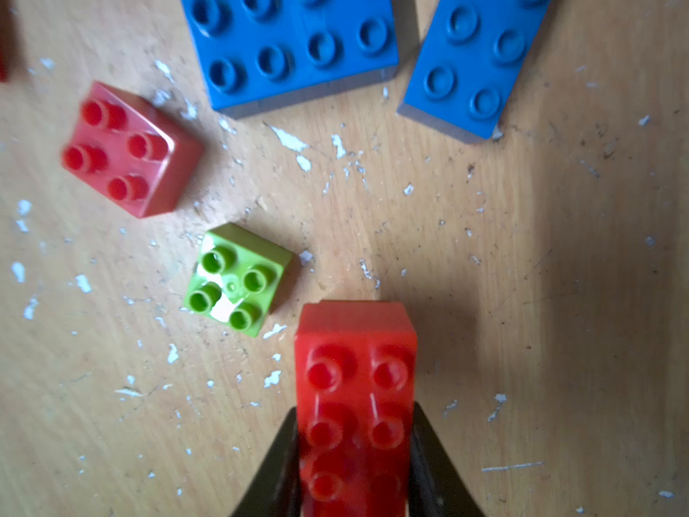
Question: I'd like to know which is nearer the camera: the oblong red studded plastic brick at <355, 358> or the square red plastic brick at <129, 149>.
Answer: The oblong red studded plastic brick

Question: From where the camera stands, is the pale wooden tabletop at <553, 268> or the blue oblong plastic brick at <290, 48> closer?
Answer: The blue oblong plastic brick

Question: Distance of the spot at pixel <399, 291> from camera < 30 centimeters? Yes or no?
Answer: Yes

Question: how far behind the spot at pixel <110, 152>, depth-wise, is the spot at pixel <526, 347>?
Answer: 3.7 centimeters

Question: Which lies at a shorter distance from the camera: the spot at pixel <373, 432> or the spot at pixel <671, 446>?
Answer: The spot at pixel <373, 432>

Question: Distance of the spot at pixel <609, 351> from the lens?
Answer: 13.7 centimeters

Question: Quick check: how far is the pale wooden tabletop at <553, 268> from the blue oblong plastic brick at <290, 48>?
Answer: 13.1 centimeters

